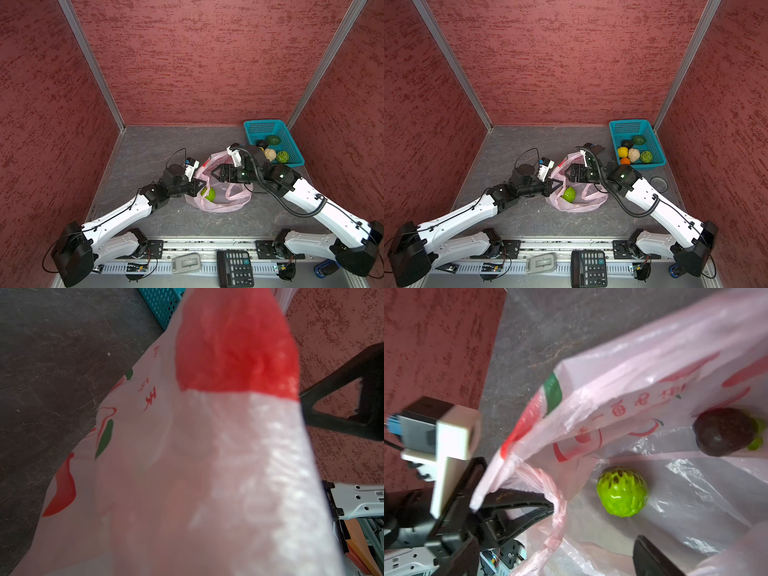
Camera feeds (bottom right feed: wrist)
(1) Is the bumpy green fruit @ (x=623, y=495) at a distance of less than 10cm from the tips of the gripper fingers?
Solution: nope
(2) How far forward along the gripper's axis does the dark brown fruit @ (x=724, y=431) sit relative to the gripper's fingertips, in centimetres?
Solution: 13.5cm
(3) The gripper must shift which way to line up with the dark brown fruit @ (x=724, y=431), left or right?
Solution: right
